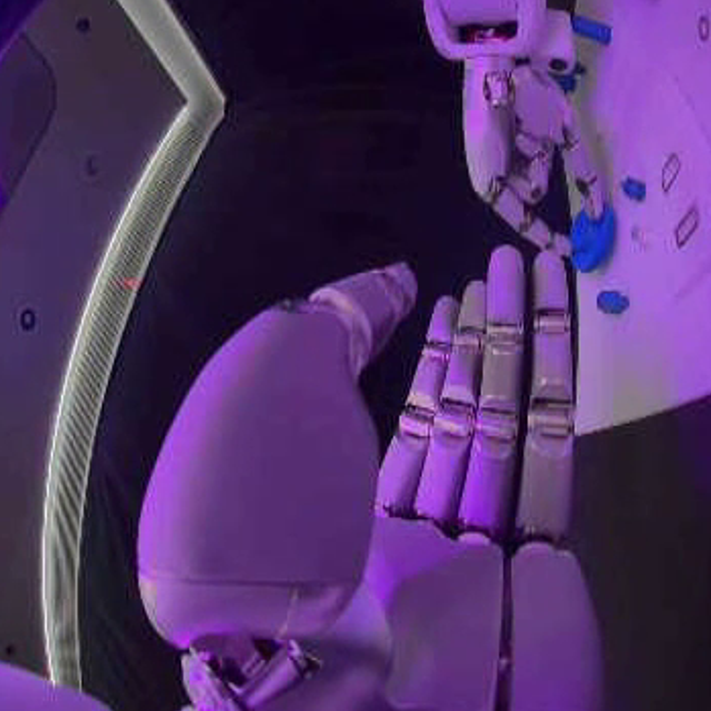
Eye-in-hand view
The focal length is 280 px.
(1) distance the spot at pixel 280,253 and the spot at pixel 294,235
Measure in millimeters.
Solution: Close to 51 mm.
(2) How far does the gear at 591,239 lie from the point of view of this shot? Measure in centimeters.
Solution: Its depth is about 21.4 cm.
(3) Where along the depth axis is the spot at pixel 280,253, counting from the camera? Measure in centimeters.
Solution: About 65.7 cm from the camera.
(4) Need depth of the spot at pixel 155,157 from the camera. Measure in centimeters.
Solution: 95.8 cm.
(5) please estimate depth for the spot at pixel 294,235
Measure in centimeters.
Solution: It's about 65.1 cm away.
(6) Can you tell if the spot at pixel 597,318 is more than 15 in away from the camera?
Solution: no
